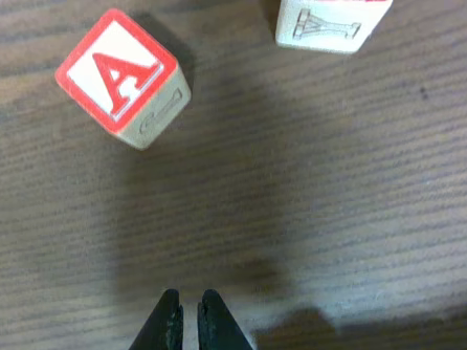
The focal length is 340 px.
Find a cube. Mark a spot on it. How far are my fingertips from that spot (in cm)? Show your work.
Where the fingertips would meet: at (182, 309), depth ≈ 9.5 cm
Cube: at (119, 74), depth ≈ 10.2 cm
Ahead = object depth - fingertip depth = 10.2 - 9.5 = 0.7 cm
Right of the fingertips ≈ -1.9 cm
Down from the fingertips ≈ -6.8 cm
Total distance = √(ahead² + right² + down²) = √(0.7² + (-1.9)² + (-6.8)²) = 7.1 cm
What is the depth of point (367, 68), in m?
0.12
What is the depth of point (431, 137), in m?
0.12
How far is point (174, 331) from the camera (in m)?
0.08
